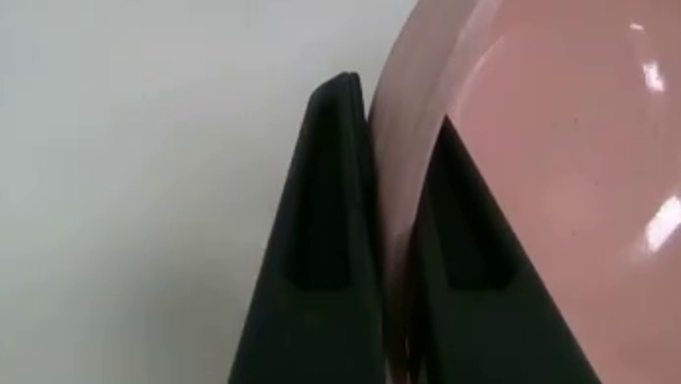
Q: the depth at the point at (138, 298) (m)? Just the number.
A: 0.257
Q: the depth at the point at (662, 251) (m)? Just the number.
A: 0.161
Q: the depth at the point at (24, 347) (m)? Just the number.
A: 0.238
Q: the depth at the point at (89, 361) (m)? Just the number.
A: 0.242
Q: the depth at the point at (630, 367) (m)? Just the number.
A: 0.157
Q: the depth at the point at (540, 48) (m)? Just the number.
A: 0.140
